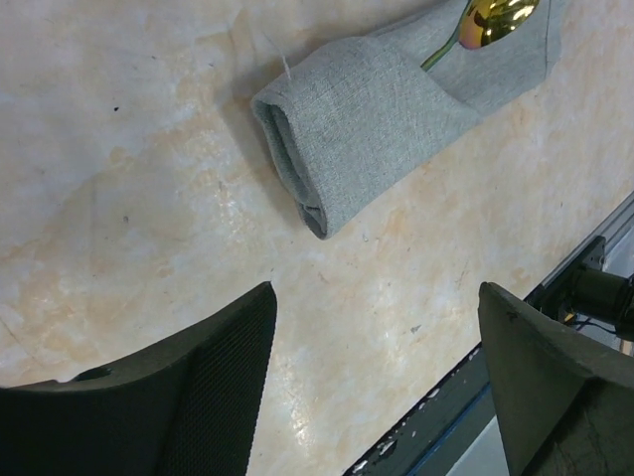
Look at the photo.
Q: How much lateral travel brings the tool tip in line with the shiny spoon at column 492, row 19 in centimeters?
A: The lateral shift required before the jaws line up with the shiny spoon at column 492, row 19 is 7.4 cm right.
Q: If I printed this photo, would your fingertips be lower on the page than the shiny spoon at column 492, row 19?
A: Yes.
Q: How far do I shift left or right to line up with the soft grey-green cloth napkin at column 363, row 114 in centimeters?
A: The sideways correction needed to align the end effector with the soft grey-green cloth napkin at column 363, row 114 is 0.7 cm left.
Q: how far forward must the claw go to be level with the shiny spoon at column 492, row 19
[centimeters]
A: Counting only the direction the gripper points, the shiny spoon at column 492, row 19 is ahead of the jaw tips by 20.8 cm.
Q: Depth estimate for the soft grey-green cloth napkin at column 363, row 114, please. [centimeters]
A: From the lens, the soft grey-green cloth napkin at column 363, row 114 is about 20.9 cm away.
